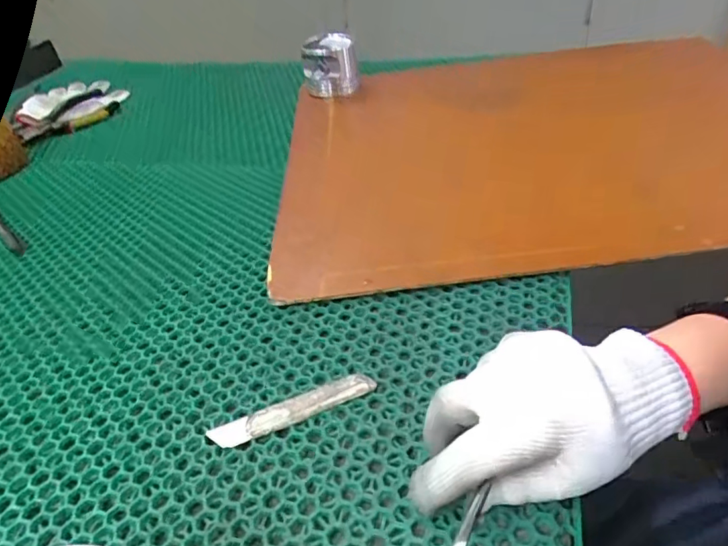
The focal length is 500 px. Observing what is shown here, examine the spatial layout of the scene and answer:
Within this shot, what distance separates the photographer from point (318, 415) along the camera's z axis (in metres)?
0.321

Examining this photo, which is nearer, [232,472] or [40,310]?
[232,472]

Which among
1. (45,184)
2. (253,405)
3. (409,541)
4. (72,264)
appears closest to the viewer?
(409,541)

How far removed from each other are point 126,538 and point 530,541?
21.3cm

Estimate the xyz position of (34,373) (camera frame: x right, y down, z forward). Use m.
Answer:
(-0.237, 0.073, 0.382)

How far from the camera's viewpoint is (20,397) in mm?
365

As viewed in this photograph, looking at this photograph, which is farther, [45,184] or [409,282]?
[45,184]

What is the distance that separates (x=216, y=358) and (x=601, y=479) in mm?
260

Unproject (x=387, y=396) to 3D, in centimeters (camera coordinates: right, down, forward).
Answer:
(1.6, 8.0, 32.5)

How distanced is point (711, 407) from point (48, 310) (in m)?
0.486

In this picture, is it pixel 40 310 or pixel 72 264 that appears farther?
pixel 72 264

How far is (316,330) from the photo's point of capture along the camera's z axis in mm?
376

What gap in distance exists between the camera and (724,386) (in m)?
0.271

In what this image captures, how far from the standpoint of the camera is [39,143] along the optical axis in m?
0.676

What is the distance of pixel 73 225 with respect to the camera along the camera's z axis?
53.6 centimetres

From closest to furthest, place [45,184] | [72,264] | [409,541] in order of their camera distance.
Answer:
[409,541], [72,264], [45,184]

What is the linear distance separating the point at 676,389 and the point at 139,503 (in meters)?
0.301

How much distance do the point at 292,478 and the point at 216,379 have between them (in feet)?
0.321

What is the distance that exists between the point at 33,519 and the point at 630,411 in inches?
12.99

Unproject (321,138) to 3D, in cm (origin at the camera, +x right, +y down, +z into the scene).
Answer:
(-5.0, -16.3, 61.5)

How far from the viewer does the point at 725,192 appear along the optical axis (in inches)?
28.60

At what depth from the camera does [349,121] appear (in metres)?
0.598

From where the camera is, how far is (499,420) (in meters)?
0.245
